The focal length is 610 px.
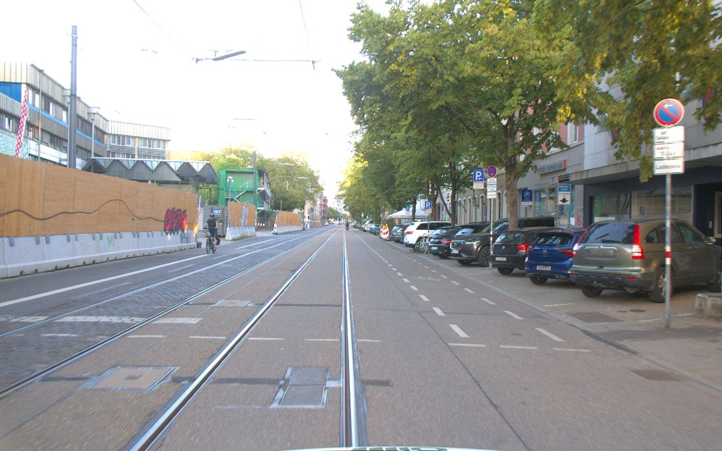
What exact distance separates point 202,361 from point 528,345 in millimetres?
4278

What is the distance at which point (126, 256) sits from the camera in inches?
942

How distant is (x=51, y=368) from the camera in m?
6.23

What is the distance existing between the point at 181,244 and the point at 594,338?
2677 cm

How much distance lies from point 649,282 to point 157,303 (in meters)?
9.57

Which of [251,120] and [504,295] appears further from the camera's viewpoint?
[251,120]

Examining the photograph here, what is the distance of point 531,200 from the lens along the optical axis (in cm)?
3438

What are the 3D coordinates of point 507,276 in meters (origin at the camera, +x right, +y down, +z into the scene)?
(4.37, 1.61, 18.86)

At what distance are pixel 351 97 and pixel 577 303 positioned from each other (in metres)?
12.9

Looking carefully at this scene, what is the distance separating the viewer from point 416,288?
1498 centimetres

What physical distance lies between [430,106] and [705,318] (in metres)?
12.7

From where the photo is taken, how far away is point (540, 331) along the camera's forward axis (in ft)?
30.9

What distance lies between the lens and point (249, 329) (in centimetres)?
880

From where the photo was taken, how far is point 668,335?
914 centimetres

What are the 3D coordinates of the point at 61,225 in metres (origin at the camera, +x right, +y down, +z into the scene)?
(-9.39, 0.10, 18.68)

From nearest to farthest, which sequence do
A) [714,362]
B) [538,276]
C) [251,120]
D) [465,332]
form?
[714,362] → [465,332] → [538,276] → [251,120]

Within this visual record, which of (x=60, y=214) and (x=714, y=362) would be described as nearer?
(x=714, y=362)

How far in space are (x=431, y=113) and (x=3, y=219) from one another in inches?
558

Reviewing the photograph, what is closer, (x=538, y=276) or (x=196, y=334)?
(x=196, y=334)

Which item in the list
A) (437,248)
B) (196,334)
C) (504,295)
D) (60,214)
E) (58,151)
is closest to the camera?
(196,334)

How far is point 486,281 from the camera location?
1741 centimetres

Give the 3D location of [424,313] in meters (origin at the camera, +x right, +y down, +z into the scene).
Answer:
(1.02, 1.55, 10.72)

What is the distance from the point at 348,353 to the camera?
23.7 ft
